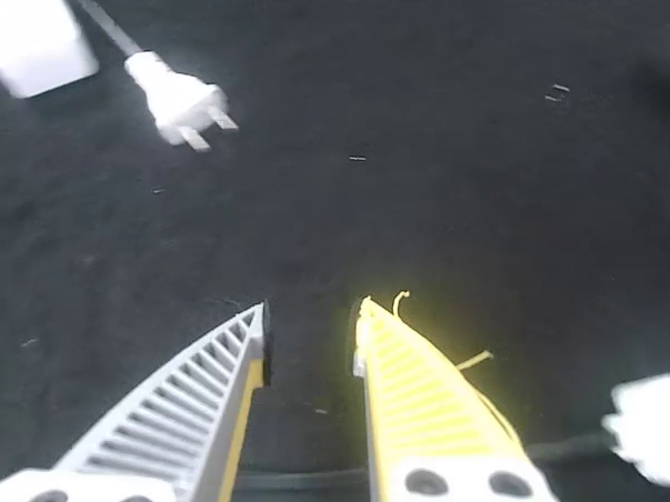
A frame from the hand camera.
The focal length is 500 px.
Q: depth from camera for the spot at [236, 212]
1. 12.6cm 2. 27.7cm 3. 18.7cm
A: 3. 18.7cm
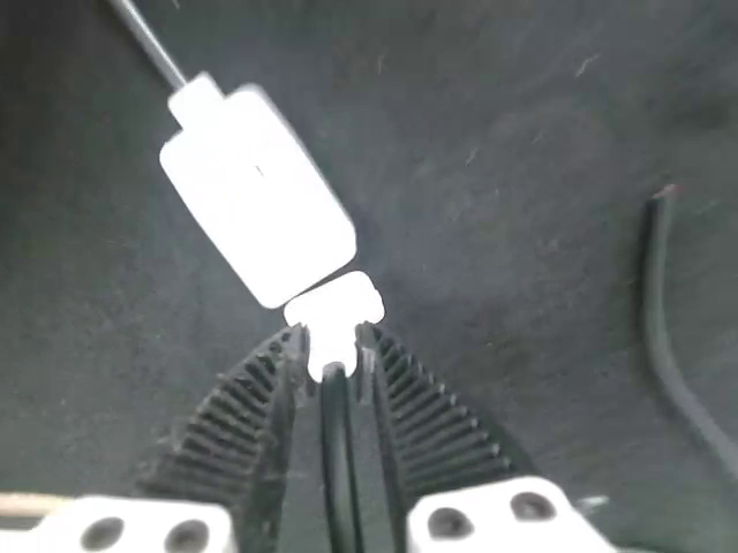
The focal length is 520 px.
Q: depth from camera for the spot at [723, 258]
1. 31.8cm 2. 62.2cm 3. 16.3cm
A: 3. 16.3cm
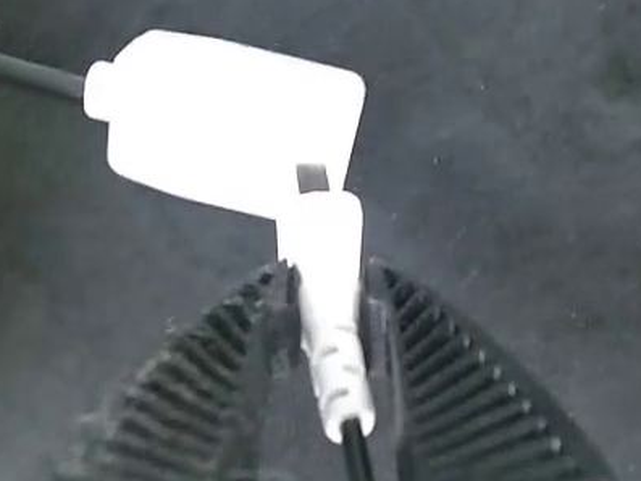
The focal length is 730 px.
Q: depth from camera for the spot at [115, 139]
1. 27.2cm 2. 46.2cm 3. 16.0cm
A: 3. 16.0cm
